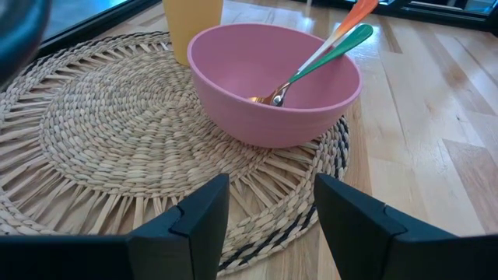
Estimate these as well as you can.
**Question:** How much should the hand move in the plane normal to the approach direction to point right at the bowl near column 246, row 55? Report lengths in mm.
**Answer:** 16 mm to the left, then 51 mm up

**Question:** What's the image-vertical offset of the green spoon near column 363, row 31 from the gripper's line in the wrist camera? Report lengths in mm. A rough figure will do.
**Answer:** 73 mm up

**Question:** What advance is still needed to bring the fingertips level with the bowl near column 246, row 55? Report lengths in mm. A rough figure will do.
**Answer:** 193 mm

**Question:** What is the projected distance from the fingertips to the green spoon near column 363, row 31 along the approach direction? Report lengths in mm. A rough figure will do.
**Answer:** 160 mm

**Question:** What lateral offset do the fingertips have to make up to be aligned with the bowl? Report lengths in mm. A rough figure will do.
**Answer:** 16 mm to the left

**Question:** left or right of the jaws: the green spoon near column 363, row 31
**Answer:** right

